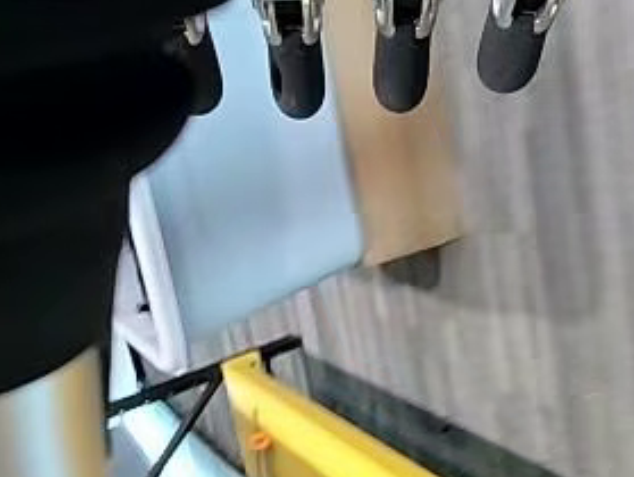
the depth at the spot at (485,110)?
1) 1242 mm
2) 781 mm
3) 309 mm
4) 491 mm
2
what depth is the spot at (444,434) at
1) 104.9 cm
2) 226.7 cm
1
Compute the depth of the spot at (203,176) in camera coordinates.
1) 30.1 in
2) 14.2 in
1
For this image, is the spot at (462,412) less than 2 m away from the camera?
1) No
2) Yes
2
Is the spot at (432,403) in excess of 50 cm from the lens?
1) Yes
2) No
1
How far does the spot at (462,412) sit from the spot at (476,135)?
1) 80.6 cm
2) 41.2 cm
2
